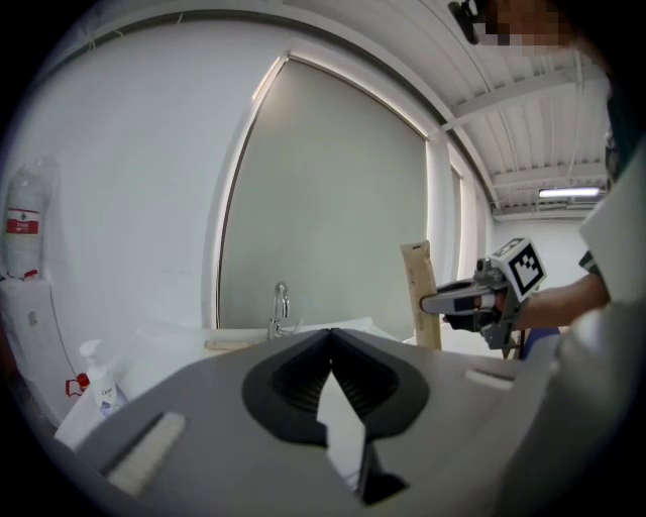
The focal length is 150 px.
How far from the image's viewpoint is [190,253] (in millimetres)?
392

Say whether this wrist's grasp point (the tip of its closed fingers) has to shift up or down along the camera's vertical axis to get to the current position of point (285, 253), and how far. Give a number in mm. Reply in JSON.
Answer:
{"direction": "up", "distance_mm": 71}

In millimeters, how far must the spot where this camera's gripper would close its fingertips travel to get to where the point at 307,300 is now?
669

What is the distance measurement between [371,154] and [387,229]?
1.736 feet

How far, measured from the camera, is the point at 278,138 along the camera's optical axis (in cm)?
63.6

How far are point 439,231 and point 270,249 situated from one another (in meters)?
1.41

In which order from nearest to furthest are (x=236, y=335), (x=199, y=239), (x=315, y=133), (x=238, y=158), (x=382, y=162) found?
(x=199, y=239)
(x=236, y=335)
(x=238, y=158)
(x=315, y=133)
(x=382, y=162)

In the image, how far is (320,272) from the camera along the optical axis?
777 millimetres

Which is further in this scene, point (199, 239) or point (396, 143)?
point (396, 143)

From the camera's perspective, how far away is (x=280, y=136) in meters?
0.64

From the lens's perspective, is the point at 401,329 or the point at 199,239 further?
the point at 401,329

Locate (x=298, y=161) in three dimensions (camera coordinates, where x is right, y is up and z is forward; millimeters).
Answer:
(-135, 492, 690)

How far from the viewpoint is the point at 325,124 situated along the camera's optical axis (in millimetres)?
739

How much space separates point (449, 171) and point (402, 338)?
5.723 feet

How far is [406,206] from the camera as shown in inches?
42.43

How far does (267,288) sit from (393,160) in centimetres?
123.9

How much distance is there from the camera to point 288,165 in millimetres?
670

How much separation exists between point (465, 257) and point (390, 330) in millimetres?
1712

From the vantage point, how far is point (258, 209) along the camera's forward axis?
62.8 centimetres

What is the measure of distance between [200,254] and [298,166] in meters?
0.60

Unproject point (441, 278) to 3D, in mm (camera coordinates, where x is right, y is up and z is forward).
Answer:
(1028, -180, 1145)

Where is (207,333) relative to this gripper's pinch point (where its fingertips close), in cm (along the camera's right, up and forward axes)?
(-40.1, -20.1, 29.4)

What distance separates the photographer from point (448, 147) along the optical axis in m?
1.28

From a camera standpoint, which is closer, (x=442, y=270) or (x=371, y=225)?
(x=371, y=225)

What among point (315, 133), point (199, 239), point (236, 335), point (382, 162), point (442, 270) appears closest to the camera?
point (199, 239)

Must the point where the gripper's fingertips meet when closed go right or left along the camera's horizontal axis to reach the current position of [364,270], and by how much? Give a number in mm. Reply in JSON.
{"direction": "right", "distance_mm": 237}

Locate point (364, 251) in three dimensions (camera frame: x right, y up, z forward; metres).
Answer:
(0.242, 0.036, 0.902)
